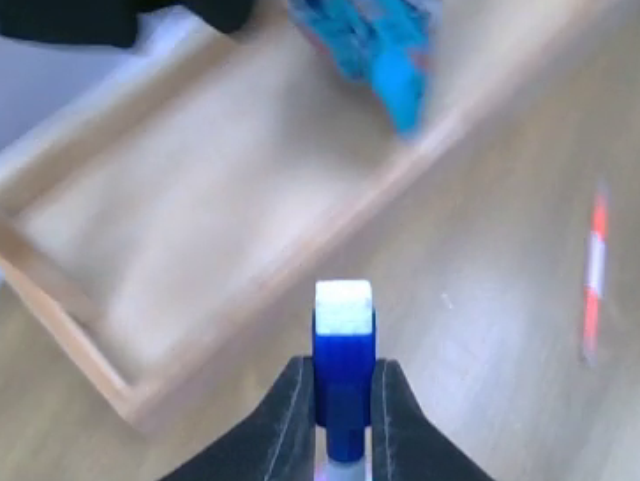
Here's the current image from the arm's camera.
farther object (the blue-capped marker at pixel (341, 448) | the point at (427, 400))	point at (427, 400)
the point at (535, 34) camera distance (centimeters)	63.5
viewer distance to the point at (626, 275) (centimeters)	51.7
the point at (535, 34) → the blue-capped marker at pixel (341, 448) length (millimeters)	576
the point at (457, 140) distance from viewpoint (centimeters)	54.0
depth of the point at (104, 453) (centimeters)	49.6
